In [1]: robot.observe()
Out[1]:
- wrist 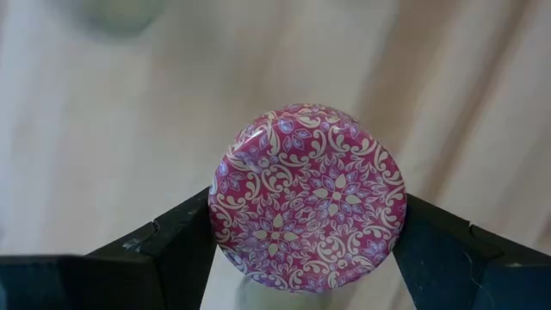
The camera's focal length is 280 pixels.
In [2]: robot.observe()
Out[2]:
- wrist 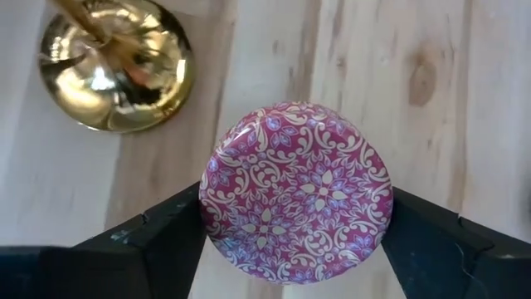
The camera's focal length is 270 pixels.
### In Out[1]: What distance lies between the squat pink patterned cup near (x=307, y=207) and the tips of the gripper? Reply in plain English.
The squat pink patterned cup near (x=307, y=207) lies roughly 2.7 cm from the fingertips.

